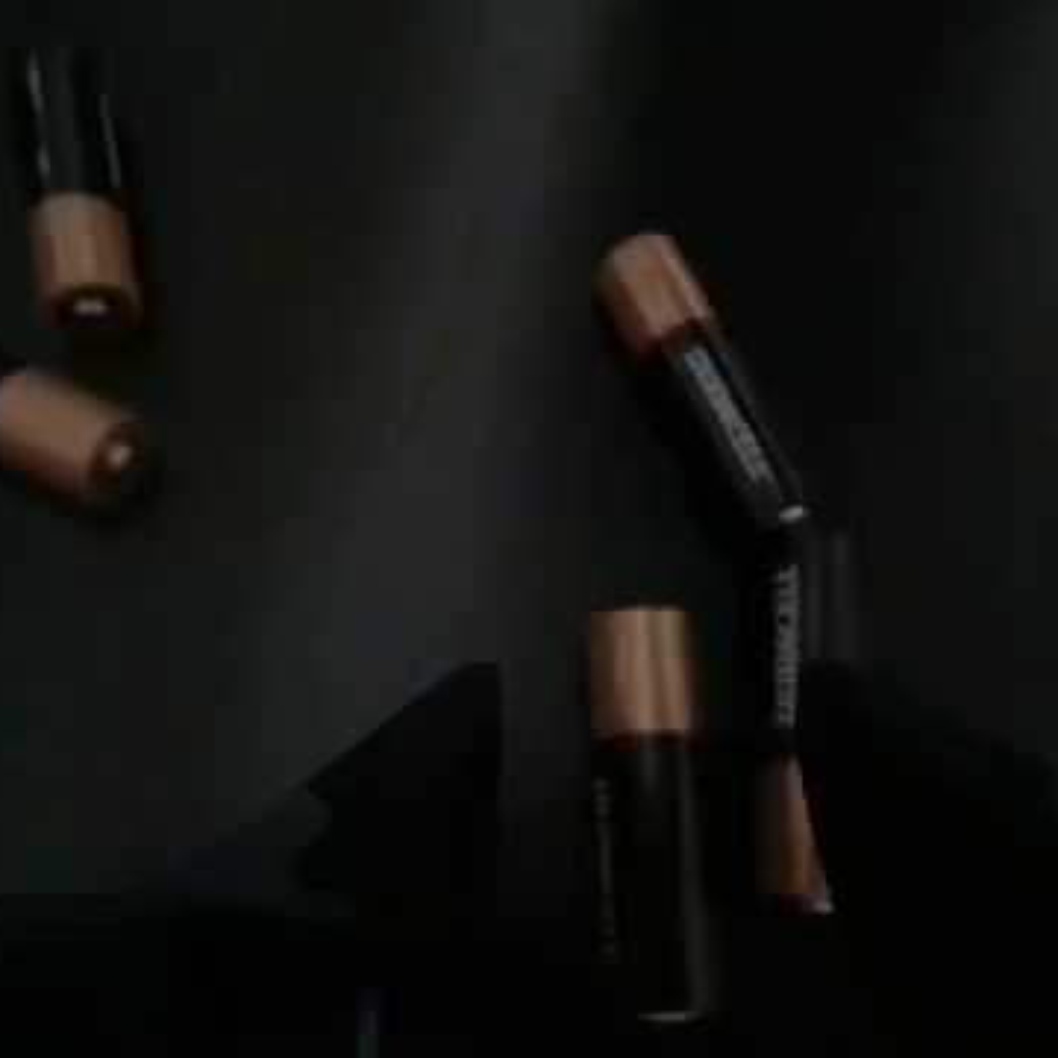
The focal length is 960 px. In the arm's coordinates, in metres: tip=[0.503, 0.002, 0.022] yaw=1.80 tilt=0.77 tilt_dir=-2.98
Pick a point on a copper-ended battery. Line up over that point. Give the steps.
Copper-ended battery: at (645, 794)
Where the gripper would land: (630, 718)
Gap right in the image ≈ 0.001 m
Gap up in the image ≈ -0.009 m
Image right, in the arm's axes = (cos(yaw), sin(yaw)) = (cos(1.80), sin(1.80)) = (-0.227, 0.974)
Image up, in the arm's axes = (-sin(yaw), cos(yaw)) = (-0.974, -0.227)
Move = gap right * image right + gap up * image up = 0.001 * (-0.227, 0.974) + (-0.009) * (-0.974, -0.227) = (0.009, 0.003) m
Target = tip + move = (0.503, 0.002) + (0.009, 0.003) = (0.512, 0.005) m
Length of the move = sqrt(0.009^2 + 0.003^2) = 0.009 m
Lined up before the move (within 0.02 m)? 0.009 < 0.02, so yes
